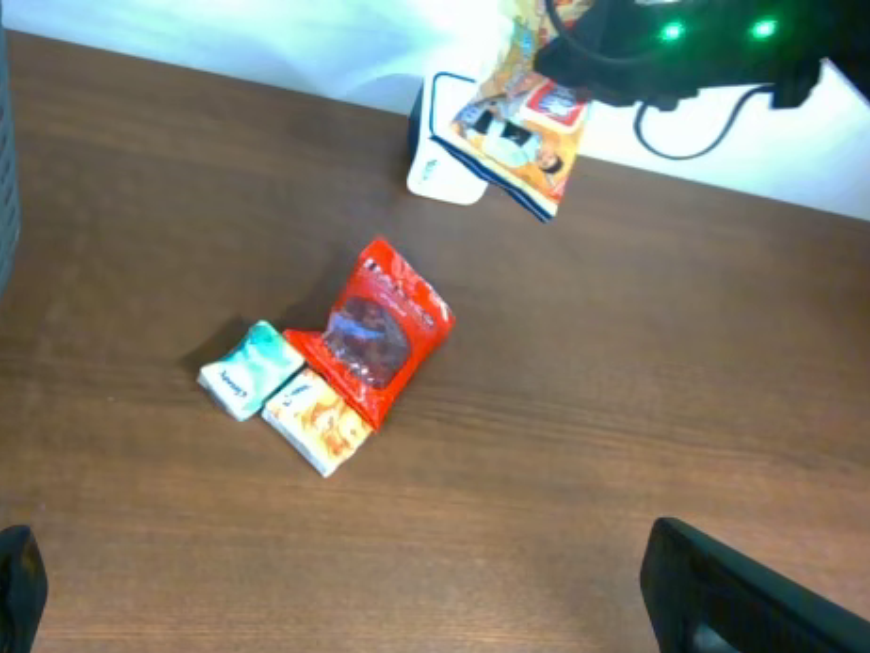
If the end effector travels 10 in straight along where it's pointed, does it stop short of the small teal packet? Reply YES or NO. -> YES
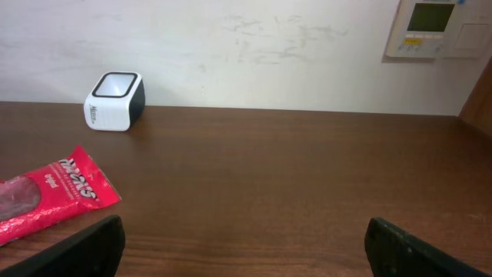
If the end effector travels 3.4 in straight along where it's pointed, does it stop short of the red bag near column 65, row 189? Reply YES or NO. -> YES
